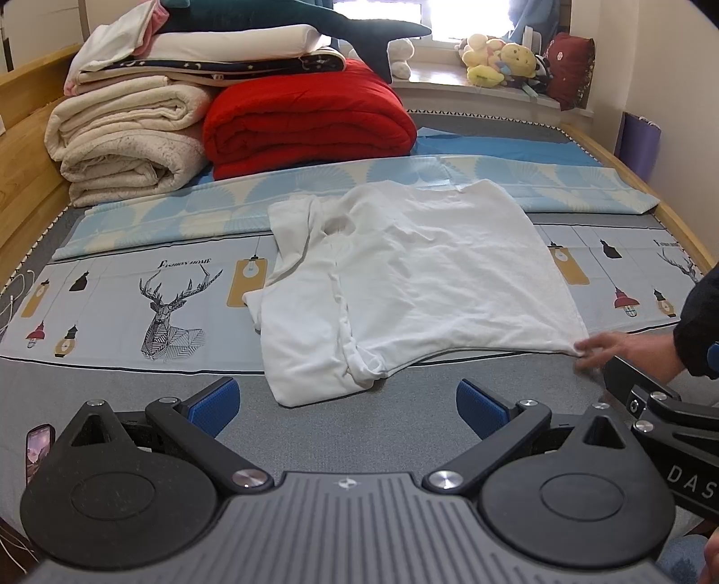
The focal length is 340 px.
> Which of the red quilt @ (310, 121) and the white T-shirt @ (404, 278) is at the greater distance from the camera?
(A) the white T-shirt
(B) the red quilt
B
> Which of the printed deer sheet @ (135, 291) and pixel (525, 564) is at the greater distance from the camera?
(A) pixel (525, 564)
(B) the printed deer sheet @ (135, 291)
B
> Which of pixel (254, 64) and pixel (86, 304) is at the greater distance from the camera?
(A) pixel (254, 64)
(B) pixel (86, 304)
A
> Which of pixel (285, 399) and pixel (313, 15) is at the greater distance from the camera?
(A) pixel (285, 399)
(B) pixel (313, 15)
B
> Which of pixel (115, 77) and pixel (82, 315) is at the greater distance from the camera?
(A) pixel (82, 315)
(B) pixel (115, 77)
B
